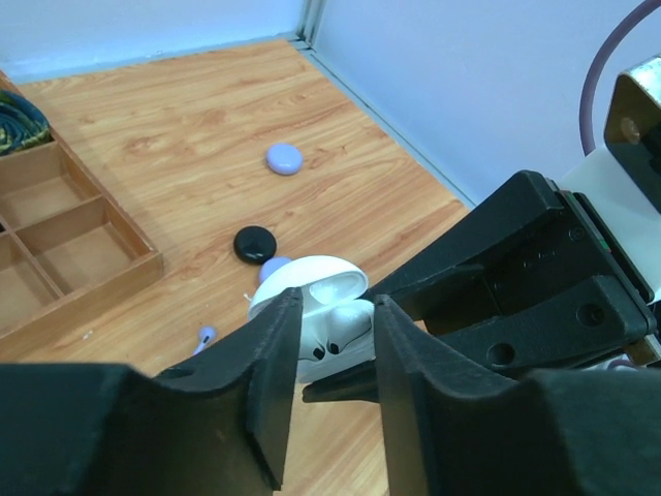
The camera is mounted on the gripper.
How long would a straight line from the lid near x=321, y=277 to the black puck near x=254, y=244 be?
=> 32.0 cm
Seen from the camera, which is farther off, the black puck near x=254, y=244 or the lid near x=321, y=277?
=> The black puck
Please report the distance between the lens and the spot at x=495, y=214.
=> 16.0 cm
